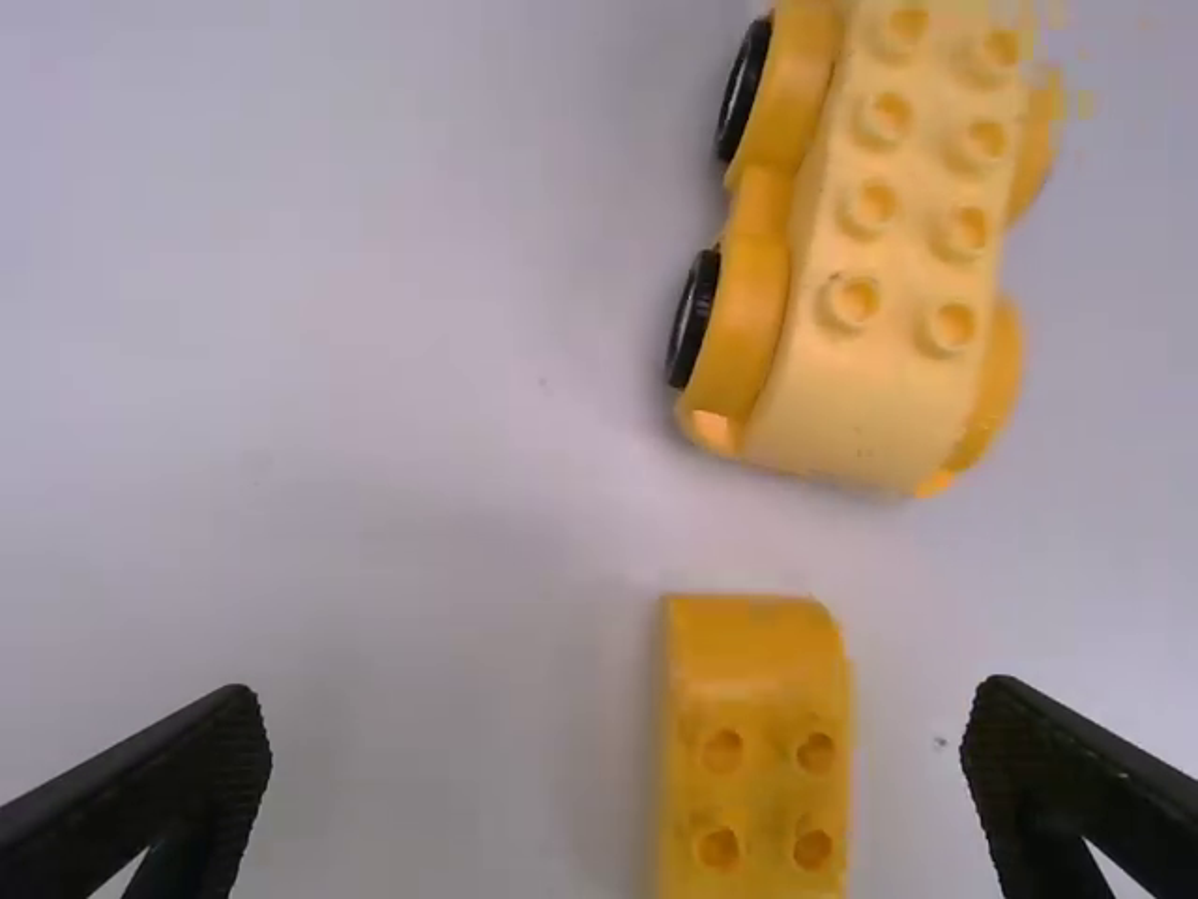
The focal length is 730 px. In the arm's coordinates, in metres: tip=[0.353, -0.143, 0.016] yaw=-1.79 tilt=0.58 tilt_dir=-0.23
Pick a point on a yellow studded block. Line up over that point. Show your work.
Yellow studded block: at (858, 360)
Spot straight below the gripper: (616, 661)
Error right in the picture ~ 0.038 m
Error up in the picture ~ 0.051 m
Picture right, in the arm's axes = (cos(yaw), sin(yaw)) = (cos(-1.79), sin(-1.79)) = (-0.217, -0.976)
Picture up, in the arm's axes = (-sin(yaw), cos(yaw)) = (0.976, -0.217)
Move = error right * picture right + error up * picture up = 0.038 * (-0.217, -0.976) + 0.051 * (0.976, -0.217) = (0.042, -0.048) m
Goal = tip + move = (0.353, -0.143) + (0.042, -0.048) = (0.395, -0.191) m
Distance to move = sqrt(0.042**2 + (-0.048)**2) = 0.064 m
Lined up before the move (within 0.02 m)? 0.064 >= 0.02, so no
